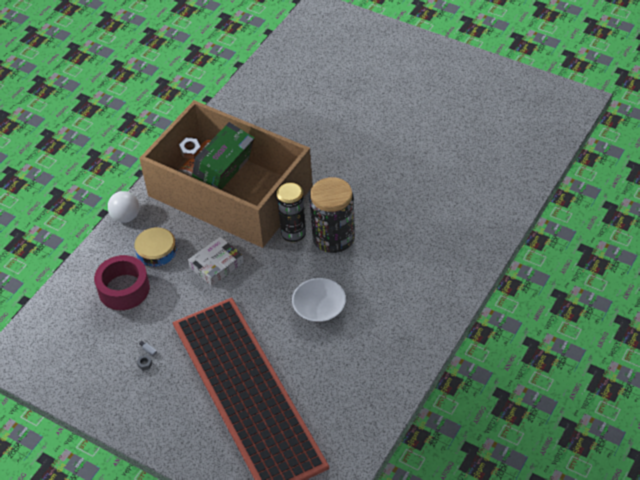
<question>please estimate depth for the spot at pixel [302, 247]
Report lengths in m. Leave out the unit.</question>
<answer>2.54</answer>
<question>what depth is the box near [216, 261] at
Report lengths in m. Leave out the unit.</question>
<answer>2.49</answer>
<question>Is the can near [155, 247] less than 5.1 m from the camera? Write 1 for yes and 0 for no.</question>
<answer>1</answer>
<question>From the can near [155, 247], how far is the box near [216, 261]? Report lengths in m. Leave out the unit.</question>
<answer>0.13</answer>
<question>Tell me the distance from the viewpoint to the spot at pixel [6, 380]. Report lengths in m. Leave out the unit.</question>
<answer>2.36</answer>
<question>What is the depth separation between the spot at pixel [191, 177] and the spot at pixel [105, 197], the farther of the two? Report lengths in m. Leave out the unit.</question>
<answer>1.09</answer>
